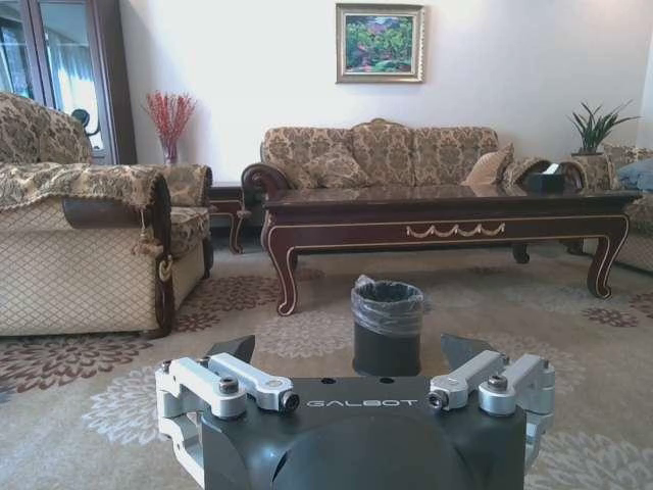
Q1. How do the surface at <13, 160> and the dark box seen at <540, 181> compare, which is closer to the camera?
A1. surface at <13, 160>

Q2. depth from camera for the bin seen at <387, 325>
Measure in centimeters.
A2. 120.8

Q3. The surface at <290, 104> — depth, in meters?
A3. 3.595

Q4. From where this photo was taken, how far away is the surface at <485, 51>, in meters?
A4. 3.630

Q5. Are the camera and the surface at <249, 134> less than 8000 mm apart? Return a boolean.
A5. True

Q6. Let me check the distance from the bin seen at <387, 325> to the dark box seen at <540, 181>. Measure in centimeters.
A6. 128.7

